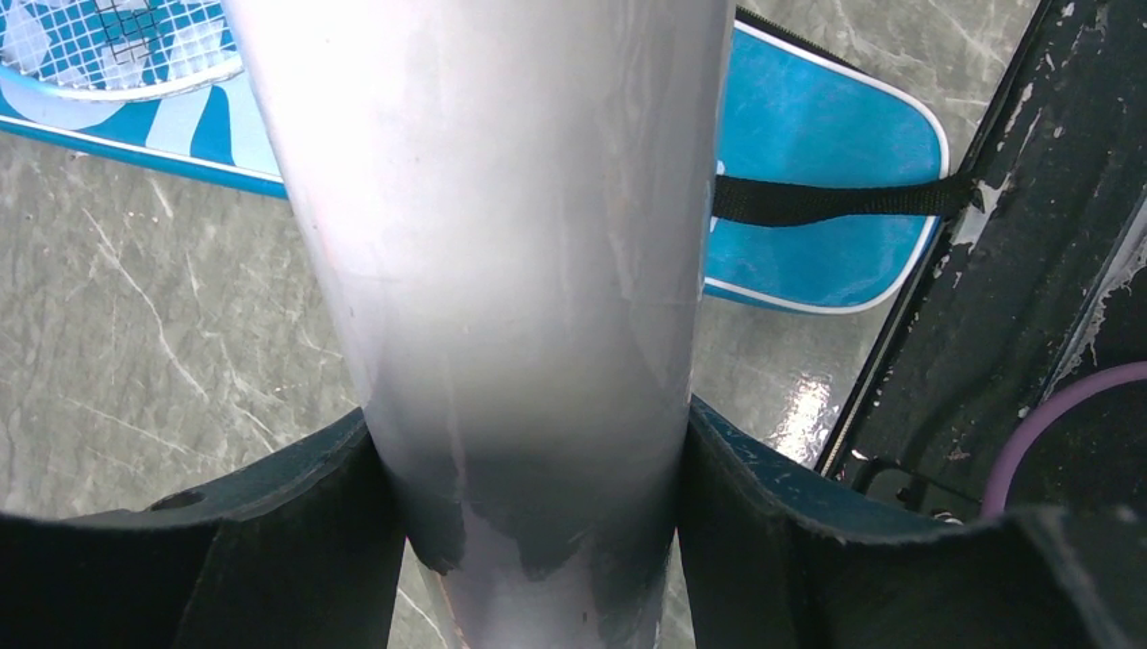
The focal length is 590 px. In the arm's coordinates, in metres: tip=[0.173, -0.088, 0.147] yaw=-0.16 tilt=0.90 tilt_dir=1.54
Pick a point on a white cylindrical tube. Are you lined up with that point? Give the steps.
White cylindrical tube: at (491, 127)
Where the gripper would land if lowered straight down: (548, 396)
Offset right in the image ≈ 0.013 m, ignoring height (the point only appears left of the landing spot because of the viewpoint)
Offset up in the image ≈ 0.038 m
Image right, in the arm's axes = (cos(yaw), sin(yaw)) = (cos(-0.16), sin(-0.16)) = (0.987, -0.159)
Image up, in the arm's axes = (-sin(yaw), cos(yaw)) = (0.159, 0.987)
Move = offset right × image right + offset up × image up = 0.013 × (0.987, -0.159) + 0.038 × (0.159, 0.987) = (0.019, 0.035) m
New position = tip + move = (0.173, -0.088) + (0.019, 0.035) = (0.192, -0.053) m
Length of the move = √(0.019² + 0.035²) = 0.040 m
Lined up (within 0.02 m)? 0.040 ≥ 0.02, so no
